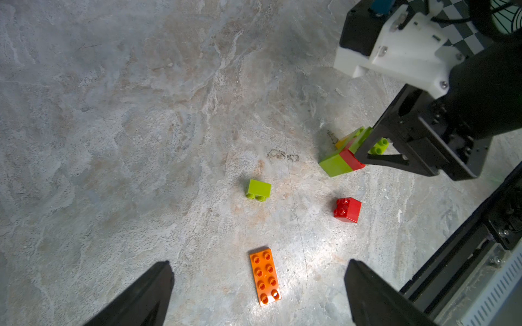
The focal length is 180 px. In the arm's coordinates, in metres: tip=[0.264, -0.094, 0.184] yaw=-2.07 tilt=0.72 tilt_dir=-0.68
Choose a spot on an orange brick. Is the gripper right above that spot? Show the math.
Orange brick: pixel (261, 260)
Going straight down, the gripper lands at: (238, 233)
Gap right in the picture ≈ 0.034 m
Gap up in the picture ≈ -0.035 m
Picture right, in the arm's axes = (cos(yaw), sin(yaw)) = (cos(-2.07), sin(-2.07)) = (-0.479, -0.878)
Picture up, in the arm's axes = (-sin(yaw), cos(yaw)) = (0.878, -0.479)
Move = gap right · picture right + gap up · picture up = 0.034 · (-0.479, -0.878) + (-0.035) · (0.878, -0.479) = (-0.047, -0.013) m
New position = tip + move = (0.264, -0.094) + (-0.047, -0.013) = (0.217, -0.107) m
Distance to move = √((-0.047)² + (-0.013)²) = 0.049 m
Lined up (within 0.02 m)? 0.049 ≥ 0.02, so no
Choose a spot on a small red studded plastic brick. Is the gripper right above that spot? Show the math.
Small red studded plastic brick: pixel (347, 212)
Going straight down, the gripper lands at: (238, 233)
Gap right in the picture ≈ 0.161 m
Gap up in the picture ≈ 0.028 m
Picture right, in the arm's axes = (cos(yaw), sin(yaw)) = (cos(-2.07), sin(-2.07)) = (-0.479, -0.878)
Picture up, in the arm's axes = (-sin(yaw), cos(yaw)) = (0.878, -0.479)
Move = gap right · picture right + gap up · picture up = 0.161 · (-0.479, -0.878) + 0.028 · (0.878, -0.479) = (-0.053, -0.155) m
New position = tip + move = (0.264, -0.094) + (-0.053, -0.155) = (0.211, -0.249) m
Distance to move = √((-0.053)² + (-0.155)²) = 0.164 m
Lined up (within 0.02 m)? 0.164 ≥ 0.02, so no
